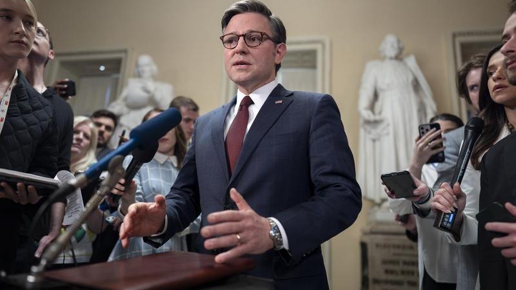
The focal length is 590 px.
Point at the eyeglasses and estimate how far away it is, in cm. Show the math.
Pixel: (248, 38)
Endpoints: (222, 41), (271, 37)
Size in the image = sqrt((271 - 222)^2 + (41 - 37)^2) = 49 px
Actual size ≈ 14.4 cm
Depth = focal length * actual size / size in the image = 590 * 14.4 / 49 = 173.4 cm
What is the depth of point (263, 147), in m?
1.570
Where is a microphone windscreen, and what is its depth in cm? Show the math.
Pixel: (155, 127)
Endpoints: (137, 140), (178, 112)
Size in the image = sqrt((178 - 137)^2 + (140 - 112)^2) = 50 px
Actual size ≈ 11.2 cm
Depth = focal length * actual size / size in the image = 590 * 11.2 / 50 = 132.2 cm
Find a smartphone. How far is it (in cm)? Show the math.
Pixel: (426, 130)
Endpoints: (427, 124), (438, 162)
Size in the image = sqrt((438 - 427)^2 + (162 - 124)^2) = 40 px
Actual size ≈ 14.7 cm
Depth = focal length * actual size / size in the image = 590 * 14.7 / 40 = 216.8 cm
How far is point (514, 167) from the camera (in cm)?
150.1
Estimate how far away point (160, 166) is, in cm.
246.0
